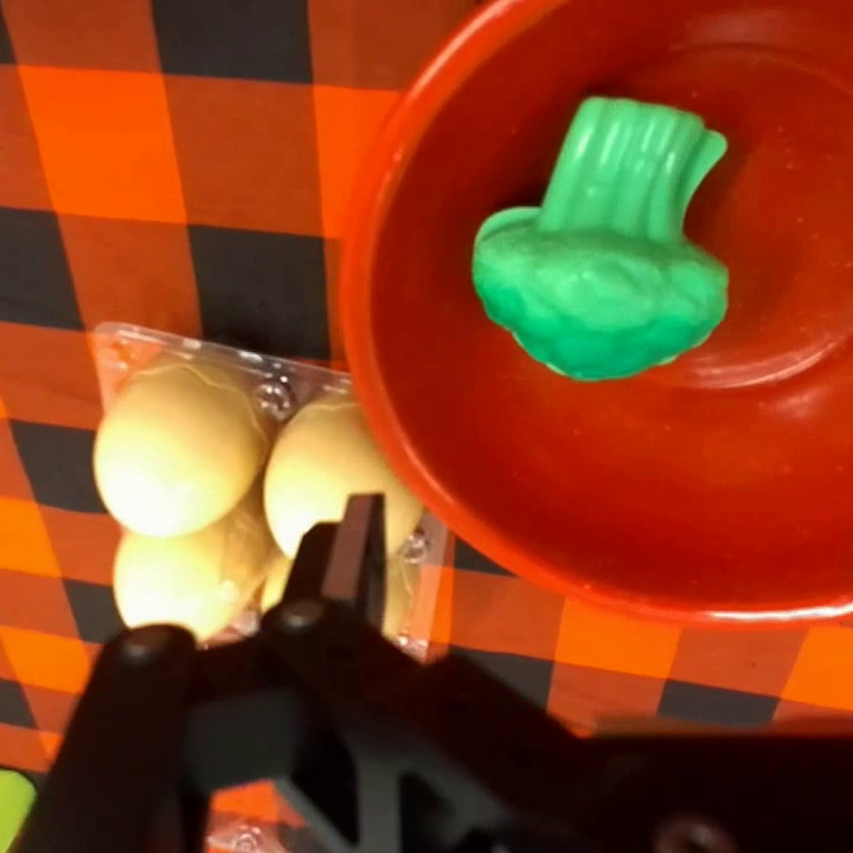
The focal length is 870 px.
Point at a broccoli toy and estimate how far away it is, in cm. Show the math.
Pixel: (603, 280)
Opposite edges: (532, 357), (716, 133)
Size in pixels = √((716 − 532)² + (357 − 133)²) = 290 px
True size ≈ 6.2 cm
Distance from the camera = focal length × true size / size in pixels = 870 × 6.2 / 290 = 18.6 cm
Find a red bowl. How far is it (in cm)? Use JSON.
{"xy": [822, 475], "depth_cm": 22.1}
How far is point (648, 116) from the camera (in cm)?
18.0
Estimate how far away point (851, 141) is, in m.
0.19
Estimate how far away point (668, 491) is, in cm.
23.3
